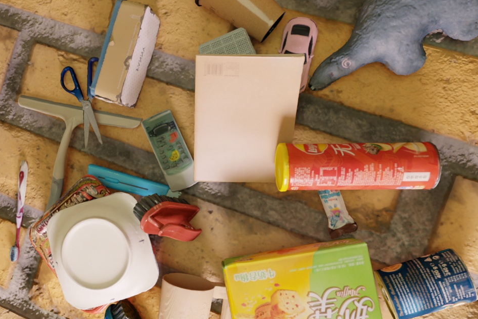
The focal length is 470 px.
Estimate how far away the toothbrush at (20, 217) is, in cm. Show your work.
Edge pixels: (24, 160), (13, 262)
True span across the line of sight ≈ 18.7 cm
Apparent span = √((24 - 13)² + (262 - 160)²) = 103 px
Depth = focal length · true span / apparent span = 470 · 18.7 / 103 = 85.3 cm
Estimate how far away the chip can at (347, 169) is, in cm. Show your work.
Edge pixels: (275, 167), (440, 166)
True span across the line of sight ≈ 23.8 cm
Apparent span = √((440 - 275)² + (167 - 166)²) = 165 px
Depth = focal length · true span / apparent span = 470 · 23.8 / 165 = 67.8 cm
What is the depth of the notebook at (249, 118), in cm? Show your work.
Edge pixels: (249, 55), (249, 182)
True span across the line of sight ≈ 18.9 cm
Apparent span = 182 - 55 = 127 px
Depth = focal length · true span / apparent span = 470 · 18.9 / 127 = 69.9 cm
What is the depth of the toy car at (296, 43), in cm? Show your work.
Edge pixels: (314, 21), (299, 92)
True span across the line of sight ≈ 11.3 cm
Apparent span = √((314 - 299)² + (92 - 21)²) = 73 px
Depth = focal length · true span / apparent span = 470 · 11.3 / 73 = 72.8 cm
